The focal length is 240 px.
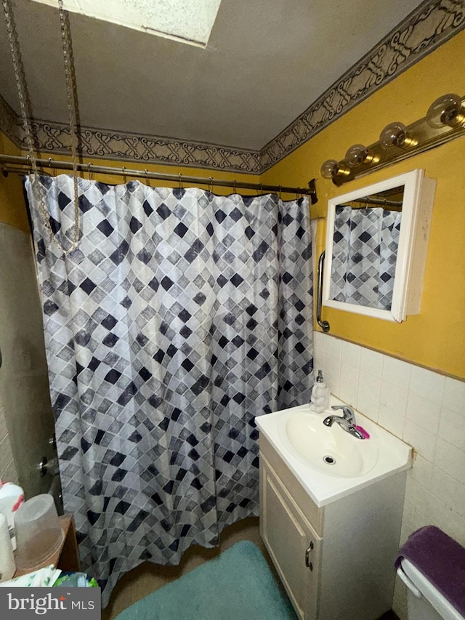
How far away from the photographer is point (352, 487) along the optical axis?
85 centimetres

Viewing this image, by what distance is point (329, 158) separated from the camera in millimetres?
1248

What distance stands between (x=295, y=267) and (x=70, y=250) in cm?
112

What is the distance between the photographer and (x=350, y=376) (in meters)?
1.25

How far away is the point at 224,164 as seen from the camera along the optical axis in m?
1.76

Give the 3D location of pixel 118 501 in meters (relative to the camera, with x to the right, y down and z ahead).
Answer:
(-0.58, 0.97, 1.23)

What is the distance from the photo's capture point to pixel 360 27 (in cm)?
87

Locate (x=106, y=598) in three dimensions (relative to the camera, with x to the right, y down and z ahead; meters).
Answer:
(-0.63, 1.44, 1.21)

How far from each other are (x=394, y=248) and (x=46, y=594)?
147cm

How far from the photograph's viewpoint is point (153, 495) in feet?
4.27

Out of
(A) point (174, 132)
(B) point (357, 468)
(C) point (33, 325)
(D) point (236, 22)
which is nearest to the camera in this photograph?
(D) point (236, 22)

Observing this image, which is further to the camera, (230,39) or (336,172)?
(336,172)

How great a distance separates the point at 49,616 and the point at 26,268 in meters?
1.37

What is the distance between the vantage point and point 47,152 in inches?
55.4

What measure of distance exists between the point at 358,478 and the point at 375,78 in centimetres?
156

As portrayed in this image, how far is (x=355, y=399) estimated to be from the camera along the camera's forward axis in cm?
122

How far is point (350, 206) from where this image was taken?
112cm

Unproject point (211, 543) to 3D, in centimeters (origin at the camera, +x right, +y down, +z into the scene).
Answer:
(-12, 135, 140)

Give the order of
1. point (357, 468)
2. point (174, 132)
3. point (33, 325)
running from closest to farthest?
point (357, 468)
point (33, 325)
point (174, 132)

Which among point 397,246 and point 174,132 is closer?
point 397,246

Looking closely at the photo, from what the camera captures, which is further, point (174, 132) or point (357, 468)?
point (174, 132)

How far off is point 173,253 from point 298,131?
1.05 meters

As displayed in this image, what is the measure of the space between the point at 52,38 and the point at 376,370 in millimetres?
1854
